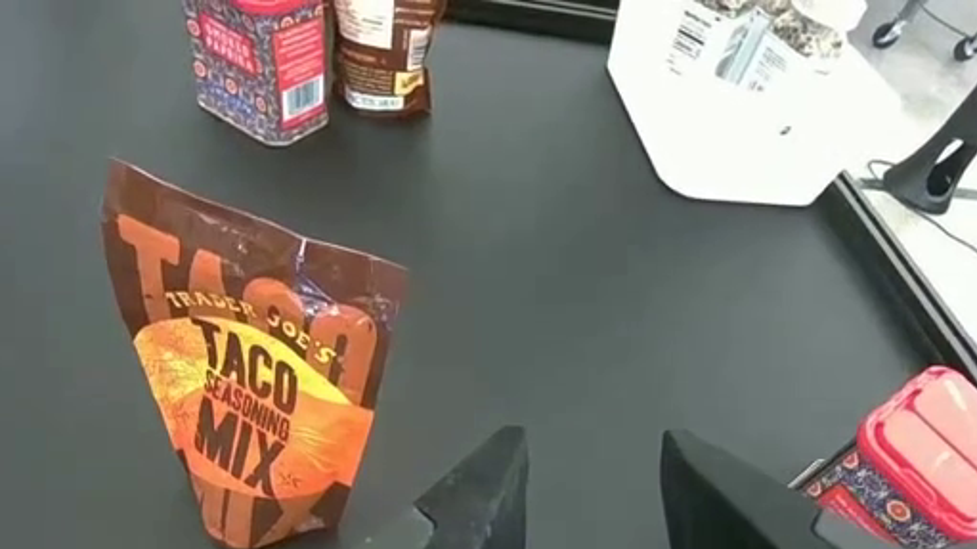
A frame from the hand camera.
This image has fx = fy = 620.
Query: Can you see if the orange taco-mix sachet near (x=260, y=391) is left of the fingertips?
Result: Yep.
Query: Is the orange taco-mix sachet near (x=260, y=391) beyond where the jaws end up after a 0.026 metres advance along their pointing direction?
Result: Yep.
